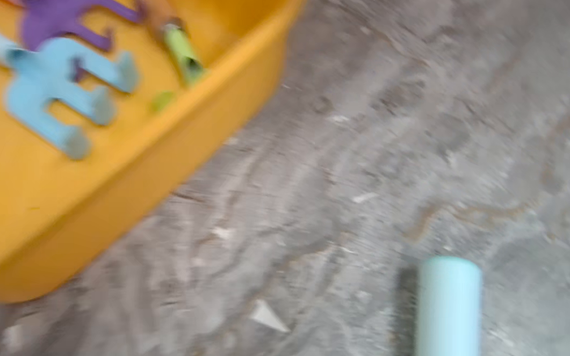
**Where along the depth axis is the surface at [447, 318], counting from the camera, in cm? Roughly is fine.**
roughly 17cm

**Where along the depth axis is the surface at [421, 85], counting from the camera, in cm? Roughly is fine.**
roughly 26cm

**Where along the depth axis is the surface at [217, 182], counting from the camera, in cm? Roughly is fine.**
roughly 21cm

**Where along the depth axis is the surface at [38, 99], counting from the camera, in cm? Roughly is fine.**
roughly 22cm

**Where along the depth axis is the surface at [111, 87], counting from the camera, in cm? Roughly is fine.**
roughly 24cm

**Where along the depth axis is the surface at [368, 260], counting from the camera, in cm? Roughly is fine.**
roughly 20cm

